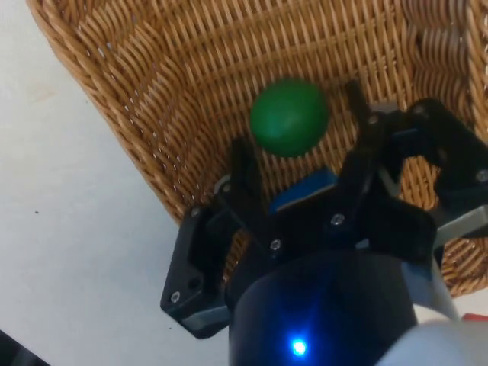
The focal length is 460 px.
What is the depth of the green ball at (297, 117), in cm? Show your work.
Real size ≈ 4.4 cm
Edges: (249, 117), (329, 117)
Size in pixels = 329 − 249 = 80 px
Distance = focal length × real size ÷ size in pixels = 460 × 4.4 ÷ 80 = 25.3 cm
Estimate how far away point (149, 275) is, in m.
0.43
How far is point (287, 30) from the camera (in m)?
0.26
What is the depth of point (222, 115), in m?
0.29
